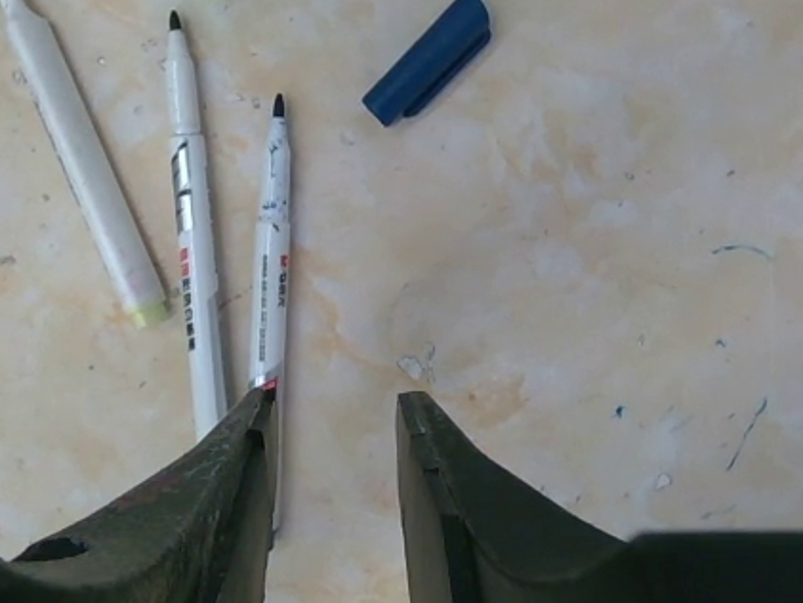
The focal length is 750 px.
Question: Determine whether the blue cap at <437, 58> is within 0.056 m of the end-effector fingertips.
Answer: nope

Question: how much do we shift the wrist sideways to center the fingers on the pen at <56, 92>
Roughly is fine. Answer in a sentence.
Answer: It comes to 0.08 m left.

Question: Teleop check — nudging the hand 0.2 m forward, would it still be short of the pen at <56, 92>?
Answer: nope

